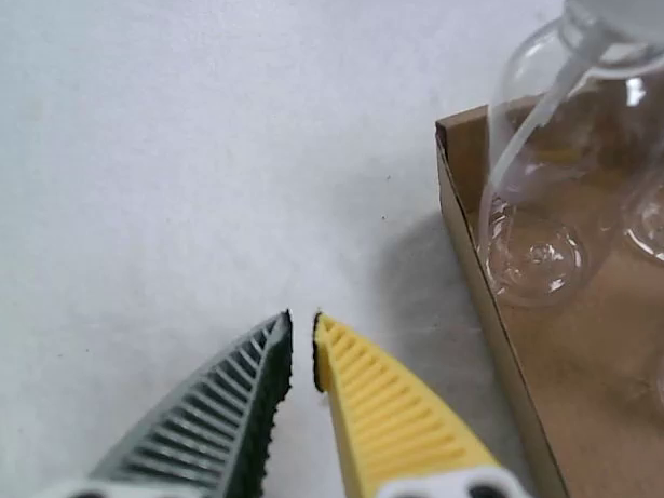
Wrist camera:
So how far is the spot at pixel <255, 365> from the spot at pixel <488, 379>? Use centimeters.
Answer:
9.6 centimeters
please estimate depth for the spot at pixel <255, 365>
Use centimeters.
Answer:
10.7 centimeters
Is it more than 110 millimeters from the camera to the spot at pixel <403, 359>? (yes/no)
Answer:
yes
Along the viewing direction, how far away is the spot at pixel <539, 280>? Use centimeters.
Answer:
17.9 centimeters
